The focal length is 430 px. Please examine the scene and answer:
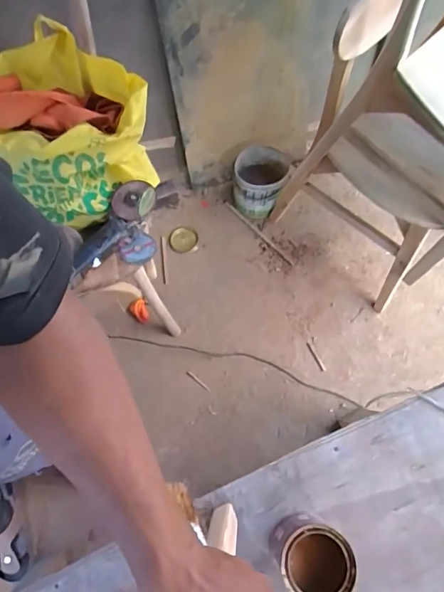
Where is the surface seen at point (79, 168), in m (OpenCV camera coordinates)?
(-0.274, -0.245, 0.819)

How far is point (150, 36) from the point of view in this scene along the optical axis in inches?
45.07

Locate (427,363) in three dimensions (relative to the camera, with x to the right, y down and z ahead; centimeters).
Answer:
(65.7, 21.5, 136.5)

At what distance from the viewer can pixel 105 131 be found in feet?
2.805

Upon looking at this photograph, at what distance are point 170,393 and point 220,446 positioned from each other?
0.709 ft

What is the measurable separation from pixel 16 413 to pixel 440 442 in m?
0.782

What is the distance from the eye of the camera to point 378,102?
94.2cm

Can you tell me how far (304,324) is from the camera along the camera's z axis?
1.403 meters

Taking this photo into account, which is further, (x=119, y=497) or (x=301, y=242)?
(x=301, y=242)

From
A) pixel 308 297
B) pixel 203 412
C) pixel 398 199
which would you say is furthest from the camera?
pixel 308 297

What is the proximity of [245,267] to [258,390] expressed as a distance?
1.407ft

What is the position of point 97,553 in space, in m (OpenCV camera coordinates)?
(-0.218, 0.454, 0.751)

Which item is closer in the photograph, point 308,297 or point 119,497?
point 119,497

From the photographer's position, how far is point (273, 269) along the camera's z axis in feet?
4.875

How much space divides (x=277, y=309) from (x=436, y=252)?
20.60 inches

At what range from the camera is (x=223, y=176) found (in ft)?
5.324

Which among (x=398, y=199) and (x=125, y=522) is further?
(x=398, y=199)

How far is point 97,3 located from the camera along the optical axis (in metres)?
1.087

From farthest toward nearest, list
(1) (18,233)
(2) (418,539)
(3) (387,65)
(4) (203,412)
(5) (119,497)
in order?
(4) (203,412) → (3) (387,65) → (2) (418,539) → (5) (119,497) → (1) (18,233)

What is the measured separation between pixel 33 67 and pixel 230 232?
2.685 ft

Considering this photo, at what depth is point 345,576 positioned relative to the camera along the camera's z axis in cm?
62.6

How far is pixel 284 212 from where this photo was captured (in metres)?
1.501

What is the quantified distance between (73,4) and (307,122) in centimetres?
107.4
